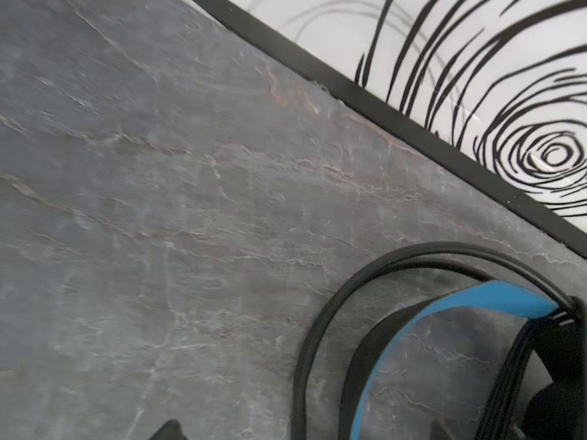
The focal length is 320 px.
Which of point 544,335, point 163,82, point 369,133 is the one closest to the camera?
point 544,335

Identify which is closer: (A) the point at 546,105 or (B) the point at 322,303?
(B) the point at 322,303

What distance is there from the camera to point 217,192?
19.4cm

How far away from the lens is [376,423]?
0.170 metres

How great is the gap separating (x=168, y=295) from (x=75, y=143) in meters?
0.094

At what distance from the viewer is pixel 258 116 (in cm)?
21.6

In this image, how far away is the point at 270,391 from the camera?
0.539ft

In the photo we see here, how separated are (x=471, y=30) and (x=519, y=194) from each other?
0.446ft

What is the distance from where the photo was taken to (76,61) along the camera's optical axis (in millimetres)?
202

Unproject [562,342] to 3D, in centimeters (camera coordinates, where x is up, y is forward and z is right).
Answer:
(-6.3, 16.4, 14.7)

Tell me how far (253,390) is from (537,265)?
8.57 inches

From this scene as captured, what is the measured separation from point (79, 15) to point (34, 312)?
0.165 metres

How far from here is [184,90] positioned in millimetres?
211

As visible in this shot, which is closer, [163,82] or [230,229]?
[230,229]

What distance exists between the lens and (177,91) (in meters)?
0.209

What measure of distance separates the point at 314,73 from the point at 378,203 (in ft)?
0.357

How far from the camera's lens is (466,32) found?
21.4 cm

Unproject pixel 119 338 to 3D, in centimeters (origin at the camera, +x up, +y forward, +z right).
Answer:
(-5.5, 15.9, -8.5)

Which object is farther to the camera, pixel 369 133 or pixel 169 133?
pixel 369 133

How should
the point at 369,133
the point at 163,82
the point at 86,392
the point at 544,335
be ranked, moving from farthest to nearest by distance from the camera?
the point at 369,133
the point at 163,82
the point at 544,335
the point at 86,392

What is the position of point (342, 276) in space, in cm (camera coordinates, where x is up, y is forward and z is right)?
(-3.3, 19.4, 3.0)

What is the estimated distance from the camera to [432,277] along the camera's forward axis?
20.7 cm

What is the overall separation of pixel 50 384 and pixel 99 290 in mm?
43
